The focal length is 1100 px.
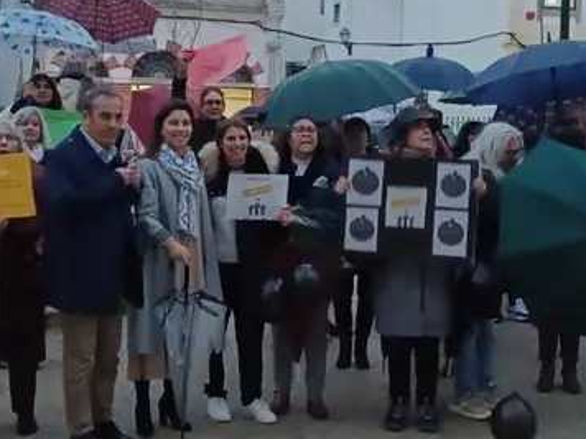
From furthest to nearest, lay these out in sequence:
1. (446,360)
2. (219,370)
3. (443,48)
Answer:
1. (443,48)
2. (446,360)
3. (219,370)

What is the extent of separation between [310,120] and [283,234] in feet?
2.39

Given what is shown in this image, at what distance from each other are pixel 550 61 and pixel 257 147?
7.42 feet

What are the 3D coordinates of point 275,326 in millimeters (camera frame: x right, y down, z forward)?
(-102, 619, 6385)

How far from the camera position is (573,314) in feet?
18.4

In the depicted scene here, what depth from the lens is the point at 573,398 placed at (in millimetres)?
7016

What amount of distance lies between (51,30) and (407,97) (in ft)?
13.1

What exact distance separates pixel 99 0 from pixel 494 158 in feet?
19.9

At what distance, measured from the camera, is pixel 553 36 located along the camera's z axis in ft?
86.3

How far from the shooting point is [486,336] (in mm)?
6627

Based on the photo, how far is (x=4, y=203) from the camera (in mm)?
5420

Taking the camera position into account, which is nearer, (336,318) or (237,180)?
(237,180)

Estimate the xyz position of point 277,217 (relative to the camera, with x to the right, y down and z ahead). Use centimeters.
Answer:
(-8, -1, 587)

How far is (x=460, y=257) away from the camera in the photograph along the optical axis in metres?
5.82

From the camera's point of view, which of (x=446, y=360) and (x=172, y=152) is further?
(x=446, y=360)

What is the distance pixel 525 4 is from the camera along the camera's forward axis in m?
26.7

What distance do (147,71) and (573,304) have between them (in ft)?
74.9

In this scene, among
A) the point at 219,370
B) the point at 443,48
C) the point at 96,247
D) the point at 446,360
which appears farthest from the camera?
the point at 443,48

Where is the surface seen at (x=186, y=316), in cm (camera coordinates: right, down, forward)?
(-56, 51, 578)

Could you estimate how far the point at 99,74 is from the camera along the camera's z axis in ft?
34.1

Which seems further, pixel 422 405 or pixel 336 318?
pixel 336 318

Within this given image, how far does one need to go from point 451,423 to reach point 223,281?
1.54 m

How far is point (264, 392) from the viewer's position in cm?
700
